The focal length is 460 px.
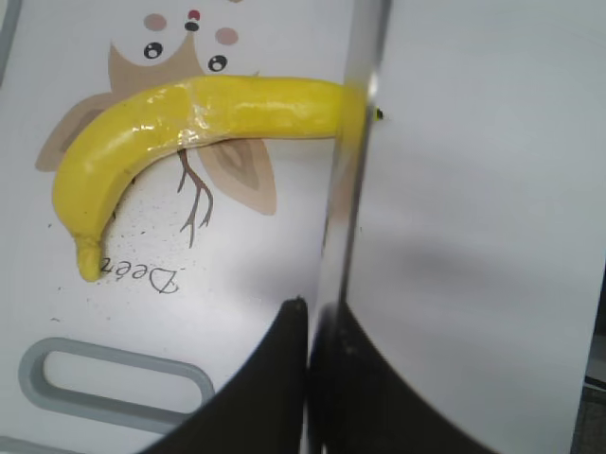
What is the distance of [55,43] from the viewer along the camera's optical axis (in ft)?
0.890

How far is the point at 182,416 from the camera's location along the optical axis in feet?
0.861

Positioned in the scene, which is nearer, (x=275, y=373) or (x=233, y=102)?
(x=275, y=373)

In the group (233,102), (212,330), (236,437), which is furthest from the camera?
(212,330)

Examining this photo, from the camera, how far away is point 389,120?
0.275m

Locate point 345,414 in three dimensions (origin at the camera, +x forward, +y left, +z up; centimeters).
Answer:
(7.4, -0.6, -3.2)

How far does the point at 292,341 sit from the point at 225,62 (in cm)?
21.4

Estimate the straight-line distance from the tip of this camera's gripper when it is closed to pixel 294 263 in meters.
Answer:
0.147

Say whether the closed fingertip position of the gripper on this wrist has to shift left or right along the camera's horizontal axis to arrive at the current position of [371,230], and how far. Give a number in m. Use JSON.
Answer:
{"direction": "right", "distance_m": 0.037}

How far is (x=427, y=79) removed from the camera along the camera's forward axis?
27.7 cm

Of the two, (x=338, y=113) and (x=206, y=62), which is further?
(x=206, y=62)

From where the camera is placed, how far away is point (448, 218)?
0.273 m

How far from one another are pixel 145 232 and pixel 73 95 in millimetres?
89

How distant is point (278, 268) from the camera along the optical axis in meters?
0.266

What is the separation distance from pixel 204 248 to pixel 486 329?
0.169m

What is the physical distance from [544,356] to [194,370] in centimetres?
20.1

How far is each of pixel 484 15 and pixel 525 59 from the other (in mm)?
36

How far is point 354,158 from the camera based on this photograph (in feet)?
0.895

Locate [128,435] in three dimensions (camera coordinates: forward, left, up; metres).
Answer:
(0.260, 0.098, -0.123)

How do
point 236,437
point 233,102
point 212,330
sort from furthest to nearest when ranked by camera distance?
point 212,330
point 233,102
point 236,437

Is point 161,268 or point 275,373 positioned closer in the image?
point 275,373

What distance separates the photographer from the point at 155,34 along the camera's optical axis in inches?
10.67

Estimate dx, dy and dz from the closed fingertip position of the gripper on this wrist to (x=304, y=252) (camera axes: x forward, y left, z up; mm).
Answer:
(147, 3, 10)

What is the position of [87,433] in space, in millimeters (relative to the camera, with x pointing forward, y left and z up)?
(260, 121, -122)

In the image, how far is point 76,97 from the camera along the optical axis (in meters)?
0.269

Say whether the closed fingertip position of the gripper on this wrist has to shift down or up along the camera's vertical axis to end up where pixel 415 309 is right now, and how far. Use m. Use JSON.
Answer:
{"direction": "down", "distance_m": 0.023}

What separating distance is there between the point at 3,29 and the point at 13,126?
0.057 m
